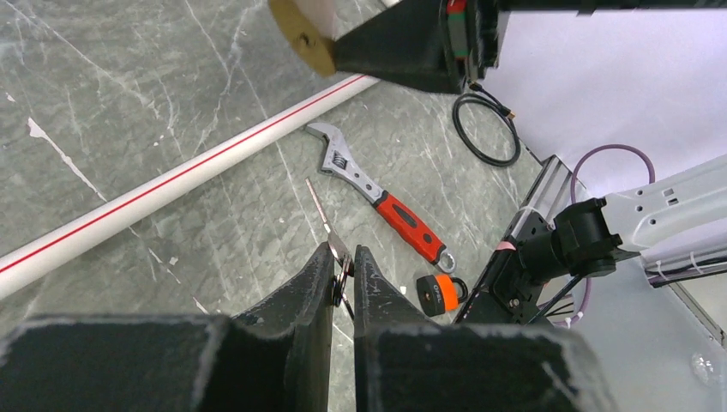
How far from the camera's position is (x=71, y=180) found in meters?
0.316

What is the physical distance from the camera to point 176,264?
328mm

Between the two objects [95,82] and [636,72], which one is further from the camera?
[636,72]

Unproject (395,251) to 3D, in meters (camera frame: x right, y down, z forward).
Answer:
(0.040, 0.053, 0.450)

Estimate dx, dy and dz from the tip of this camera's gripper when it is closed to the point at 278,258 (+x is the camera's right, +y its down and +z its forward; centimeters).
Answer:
(-7.9, 3.4, 22.6)

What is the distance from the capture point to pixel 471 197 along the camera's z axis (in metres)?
0.560

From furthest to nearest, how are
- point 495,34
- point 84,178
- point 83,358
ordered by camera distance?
point 84,178 > point 495,34 > point 83,358

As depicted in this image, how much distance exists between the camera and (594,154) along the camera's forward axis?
69.0 cm

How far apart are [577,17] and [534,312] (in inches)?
18.43

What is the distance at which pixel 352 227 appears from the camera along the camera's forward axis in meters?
0.434

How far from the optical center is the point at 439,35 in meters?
0.196

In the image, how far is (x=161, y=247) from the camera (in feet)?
1.075

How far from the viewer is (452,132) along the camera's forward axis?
0.606 meters

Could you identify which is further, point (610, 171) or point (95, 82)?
point (610, 171)

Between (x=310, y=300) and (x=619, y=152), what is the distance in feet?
2.480

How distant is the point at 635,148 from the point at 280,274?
2.112 ft

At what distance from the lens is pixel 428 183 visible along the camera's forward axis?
527 mm

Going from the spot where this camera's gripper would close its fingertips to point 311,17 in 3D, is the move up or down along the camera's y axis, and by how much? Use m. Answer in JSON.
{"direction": "up", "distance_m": 0.109}

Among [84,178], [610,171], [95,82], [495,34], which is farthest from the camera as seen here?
[610,171]

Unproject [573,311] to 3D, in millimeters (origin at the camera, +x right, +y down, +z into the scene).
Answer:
(317, 154, 552)

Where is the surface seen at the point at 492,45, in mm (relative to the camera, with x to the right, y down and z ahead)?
(63, -79, 180)

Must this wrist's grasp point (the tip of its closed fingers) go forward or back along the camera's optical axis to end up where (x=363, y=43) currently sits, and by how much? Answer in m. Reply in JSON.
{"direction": "forward", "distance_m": 0.060}

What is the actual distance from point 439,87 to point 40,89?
364 millimetres

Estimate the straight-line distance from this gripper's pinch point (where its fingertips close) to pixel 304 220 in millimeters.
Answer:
266

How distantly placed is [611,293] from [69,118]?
78.9cm

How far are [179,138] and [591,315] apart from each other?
2.066 feet

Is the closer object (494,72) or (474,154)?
(474,154)
